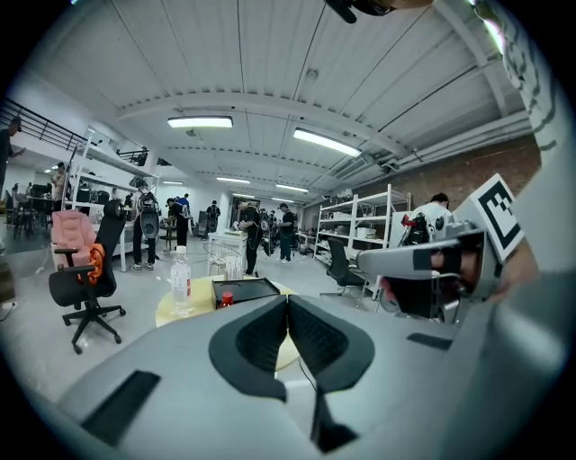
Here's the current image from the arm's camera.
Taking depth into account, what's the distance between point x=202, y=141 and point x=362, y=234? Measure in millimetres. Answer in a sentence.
The segment joining point x=202, y=141 and point x=362, y=234 has a length of 4030 mm.
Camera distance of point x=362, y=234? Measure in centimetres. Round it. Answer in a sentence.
The distance from the camera to point x=362, y=234 is 265 cm.
